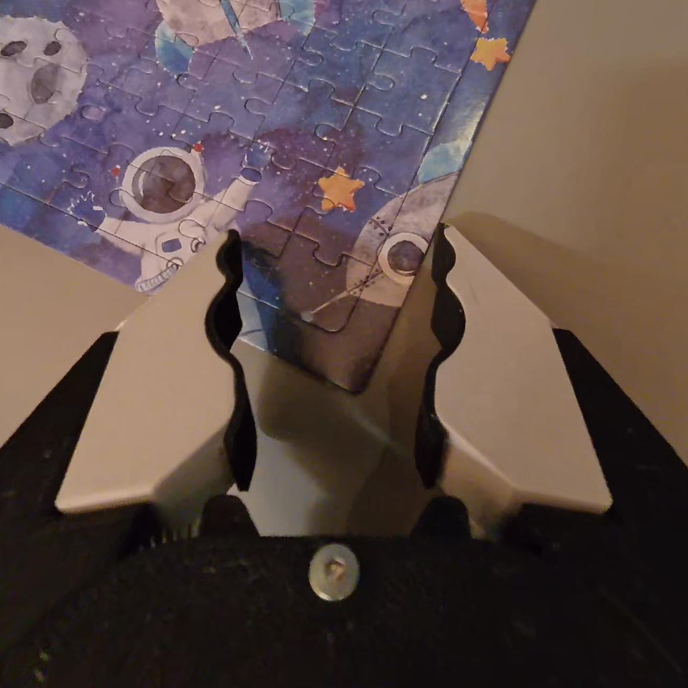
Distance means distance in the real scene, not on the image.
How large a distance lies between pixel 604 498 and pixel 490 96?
0.141 metres

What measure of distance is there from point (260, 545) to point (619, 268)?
0.464ft

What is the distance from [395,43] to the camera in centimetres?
15.2

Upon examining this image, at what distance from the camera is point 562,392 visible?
81 mm

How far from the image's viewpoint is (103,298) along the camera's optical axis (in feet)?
0.509

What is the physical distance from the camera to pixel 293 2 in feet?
0.512

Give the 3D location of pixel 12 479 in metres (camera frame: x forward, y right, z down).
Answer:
(0.067, -0.049, 0.019)

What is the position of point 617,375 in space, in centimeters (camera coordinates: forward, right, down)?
(14.0, 8.7, 0.9)

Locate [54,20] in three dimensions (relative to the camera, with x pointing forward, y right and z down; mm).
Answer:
(165, -125, -140)

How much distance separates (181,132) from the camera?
0.514ft

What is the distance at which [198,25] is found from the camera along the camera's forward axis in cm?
15.9

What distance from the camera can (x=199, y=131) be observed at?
0.512ft

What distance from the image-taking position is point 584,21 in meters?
0.146

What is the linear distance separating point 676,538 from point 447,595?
0.034 meters

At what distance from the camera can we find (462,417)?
0.076m
